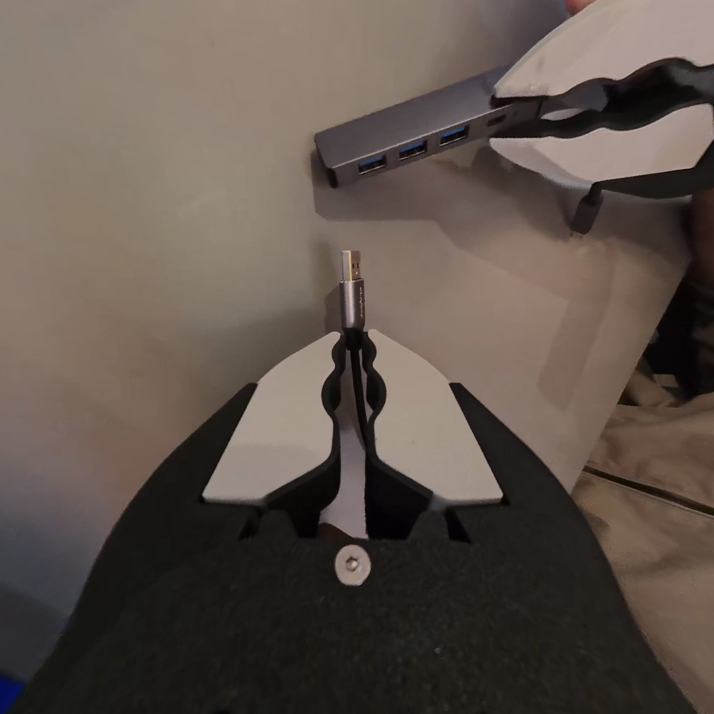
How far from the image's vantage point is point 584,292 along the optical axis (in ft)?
0.78

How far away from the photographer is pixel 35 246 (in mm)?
112

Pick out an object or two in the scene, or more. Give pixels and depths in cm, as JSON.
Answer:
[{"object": "small plug", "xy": [585, 210], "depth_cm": 21.2}, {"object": "grey table", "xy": [154, 193], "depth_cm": 12.6}, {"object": "grey USB hub", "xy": [417, 135], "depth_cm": 12.6}]

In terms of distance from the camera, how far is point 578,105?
0.19 meters

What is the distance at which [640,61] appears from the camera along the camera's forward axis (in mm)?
111

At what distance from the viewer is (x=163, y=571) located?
0.169 feet

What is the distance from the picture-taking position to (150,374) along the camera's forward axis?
127 millimetres

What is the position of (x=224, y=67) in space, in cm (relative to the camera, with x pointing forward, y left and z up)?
(13.5, 6.0, 13.1)

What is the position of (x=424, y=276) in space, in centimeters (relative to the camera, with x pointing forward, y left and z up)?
(17.9, -4.0, 4.8)

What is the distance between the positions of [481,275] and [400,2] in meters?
0.16

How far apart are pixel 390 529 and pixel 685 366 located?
483 mm

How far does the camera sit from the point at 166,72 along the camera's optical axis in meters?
0.13

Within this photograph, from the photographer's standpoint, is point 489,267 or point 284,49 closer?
point 284,49

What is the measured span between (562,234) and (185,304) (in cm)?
25.7

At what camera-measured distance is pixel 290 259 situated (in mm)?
149

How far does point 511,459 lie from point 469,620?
37mm

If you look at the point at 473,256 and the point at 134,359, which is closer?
the point at 134,359
